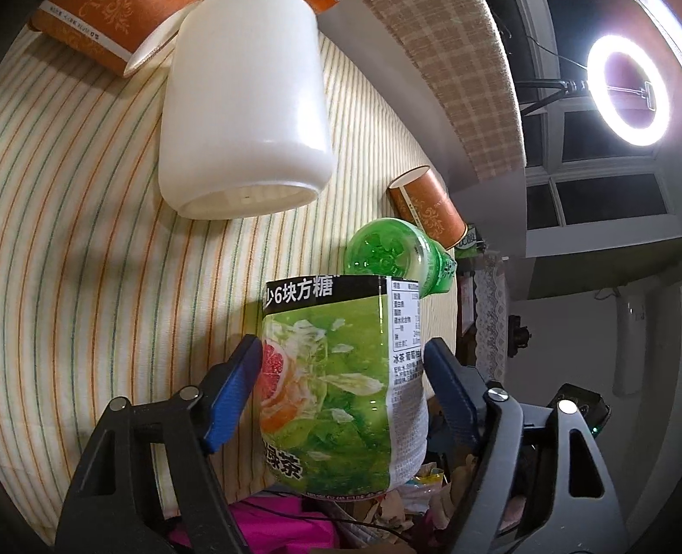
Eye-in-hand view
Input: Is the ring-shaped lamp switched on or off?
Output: The ring-shaped lamp is switched on.
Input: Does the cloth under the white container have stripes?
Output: Yes, it does.
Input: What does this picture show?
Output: A gripper with blue pads is around a container with a green drink label, near a striped cloth with a white plastic container, a green bottle and orange-brown paper cups on it.
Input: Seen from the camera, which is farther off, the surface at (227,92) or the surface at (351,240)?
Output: Farther: the surface at (351,240)
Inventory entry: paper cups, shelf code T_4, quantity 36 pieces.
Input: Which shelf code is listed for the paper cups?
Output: T_4
